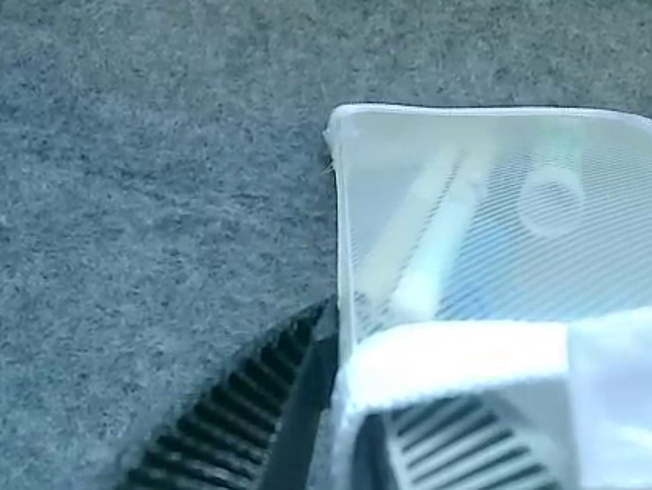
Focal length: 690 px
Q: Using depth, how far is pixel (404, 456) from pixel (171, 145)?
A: 22.1 centimetres
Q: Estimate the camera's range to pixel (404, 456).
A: 9.5 centimetres
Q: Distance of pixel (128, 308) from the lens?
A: 27.6 centimetres
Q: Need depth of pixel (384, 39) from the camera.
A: 29.9 centimetres
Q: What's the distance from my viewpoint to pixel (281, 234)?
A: 28.0 centimetres
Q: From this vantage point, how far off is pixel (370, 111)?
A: 28.9 centimetres
